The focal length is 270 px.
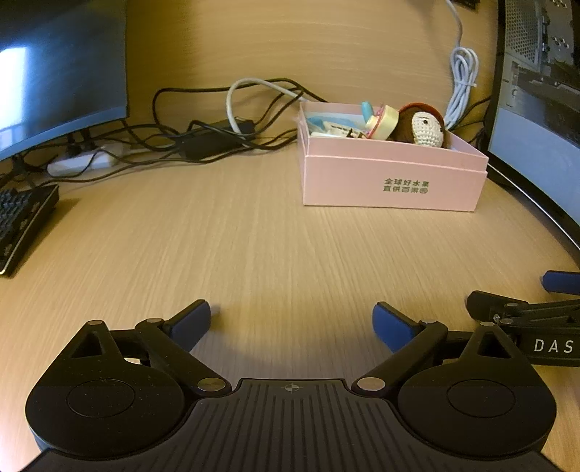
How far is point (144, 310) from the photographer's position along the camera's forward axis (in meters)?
0.155

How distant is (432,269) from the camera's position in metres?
0.189

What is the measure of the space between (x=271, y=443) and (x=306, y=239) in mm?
179

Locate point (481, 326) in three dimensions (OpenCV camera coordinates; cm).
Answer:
(7.1, 3.2, 8.1)

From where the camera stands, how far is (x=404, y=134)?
0.905ft

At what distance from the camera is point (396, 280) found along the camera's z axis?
0.596 feet

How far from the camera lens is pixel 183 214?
243 millimetres

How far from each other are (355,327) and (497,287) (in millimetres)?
131

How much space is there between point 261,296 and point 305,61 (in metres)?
0.353

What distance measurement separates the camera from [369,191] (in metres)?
0.244

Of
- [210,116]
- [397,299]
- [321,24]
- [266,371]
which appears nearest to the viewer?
[266,371]

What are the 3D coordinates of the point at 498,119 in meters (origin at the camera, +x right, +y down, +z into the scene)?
(0.320, -0.187, 0.297)

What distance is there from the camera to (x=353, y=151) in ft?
0.720

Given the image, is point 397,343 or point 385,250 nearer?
point 397,343

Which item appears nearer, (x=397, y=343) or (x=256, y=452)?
(x=256, y=452)

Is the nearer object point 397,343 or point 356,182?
point 397,343

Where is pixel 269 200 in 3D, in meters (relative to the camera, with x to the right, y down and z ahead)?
(-0.022, -0.039, 0.262)

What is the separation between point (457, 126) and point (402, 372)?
469mm

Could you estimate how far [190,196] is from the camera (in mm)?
270

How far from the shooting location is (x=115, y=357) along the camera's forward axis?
6.2 centimetres

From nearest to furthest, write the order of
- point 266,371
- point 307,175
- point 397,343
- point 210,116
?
point 397,343 < point 266,371 < point 307,175 < point 210,116

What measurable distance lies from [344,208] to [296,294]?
11.5 cm

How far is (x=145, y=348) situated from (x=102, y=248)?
0.580ft
